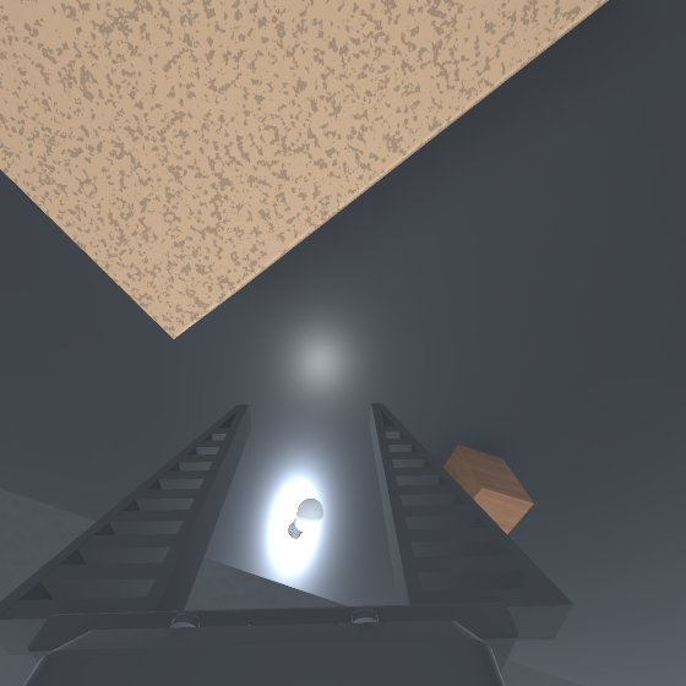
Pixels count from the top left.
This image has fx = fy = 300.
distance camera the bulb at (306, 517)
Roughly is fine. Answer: Roughly 23 centimetres
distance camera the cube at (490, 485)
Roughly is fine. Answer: Roughly 20 centimetres
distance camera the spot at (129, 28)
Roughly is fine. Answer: Roughly 7 centimetres
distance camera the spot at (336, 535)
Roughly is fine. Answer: Roughly 26 centimetres
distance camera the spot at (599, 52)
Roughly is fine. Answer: Roughly 14 centimetres
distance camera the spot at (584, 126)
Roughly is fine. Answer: Roughly 15 centimetres
